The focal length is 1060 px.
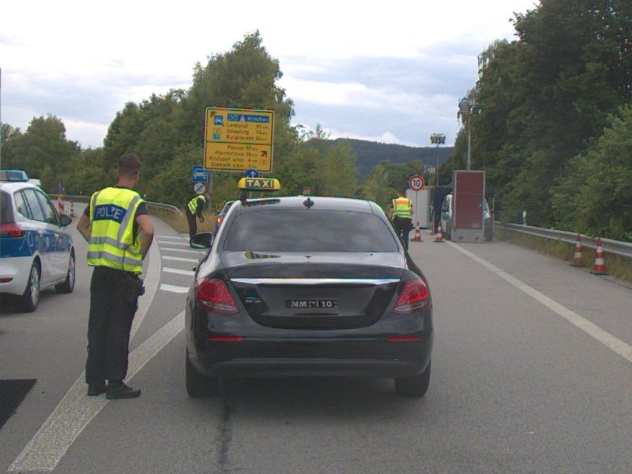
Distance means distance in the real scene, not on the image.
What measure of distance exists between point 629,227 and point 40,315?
15566mm

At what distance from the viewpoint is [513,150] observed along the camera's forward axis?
192 ft

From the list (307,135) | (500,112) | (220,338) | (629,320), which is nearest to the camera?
(220,338)

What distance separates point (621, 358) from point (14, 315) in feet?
24.9

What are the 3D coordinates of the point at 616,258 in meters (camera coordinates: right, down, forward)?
(6.62, 0.46, 23.08)

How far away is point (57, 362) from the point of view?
9.68 metres

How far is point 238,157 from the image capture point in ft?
170

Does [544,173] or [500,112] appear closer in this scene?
[544,173]

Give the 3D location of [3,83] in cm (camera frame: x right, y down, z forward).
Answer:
(-344, -162, 1180)

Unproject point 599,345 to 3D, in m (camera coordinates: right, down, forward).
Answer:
(2.98, 1.09, 11.05)

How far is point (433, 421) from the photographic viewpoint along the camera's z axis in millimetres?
7174

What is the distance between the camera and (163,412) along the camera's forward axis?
7472mm

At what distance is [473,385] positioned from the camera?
28.5ft

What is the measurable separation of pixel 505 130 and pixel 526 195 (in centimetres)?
1467

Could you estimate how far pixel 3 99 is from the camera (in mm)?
11978

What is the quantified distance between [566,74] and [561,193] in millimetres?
6229

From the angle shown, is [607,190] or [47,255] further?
[607,190]

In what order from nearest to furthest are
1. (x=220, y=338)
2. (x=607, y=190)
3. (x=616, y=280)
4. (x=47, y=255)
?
(x=220, y=338) < (x=47, y=255) < (x=616, y=280) < (x=607, y=190)

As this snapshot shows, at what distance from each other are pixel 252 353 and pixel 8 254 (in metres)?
7.10

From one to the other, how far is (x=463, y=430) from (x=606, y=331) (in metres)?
5.93

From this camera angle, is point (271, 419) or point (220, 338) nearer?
point (271, 419)

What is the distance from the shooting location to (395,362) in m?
7.07

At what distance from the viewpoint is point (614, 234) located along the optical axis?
968 inches
